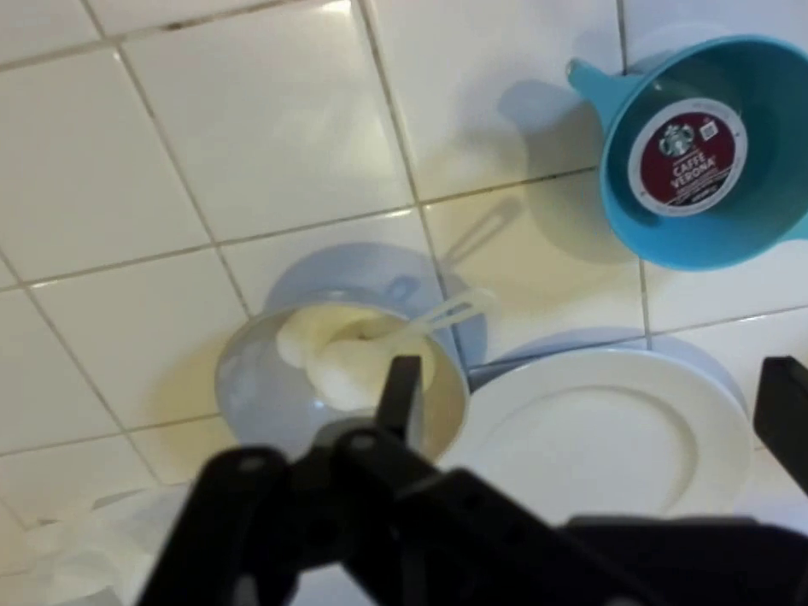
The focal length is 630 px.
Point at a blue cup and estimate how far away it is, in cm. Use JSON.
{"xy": [807, 128], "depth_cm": 26.0}
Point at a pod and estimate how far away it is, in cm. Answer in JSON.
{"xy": [687, 158], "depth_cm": 26.8}
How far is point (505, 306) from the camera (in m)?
0.361
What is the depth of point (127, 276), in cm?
34.2
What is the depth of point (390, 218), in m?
0.329
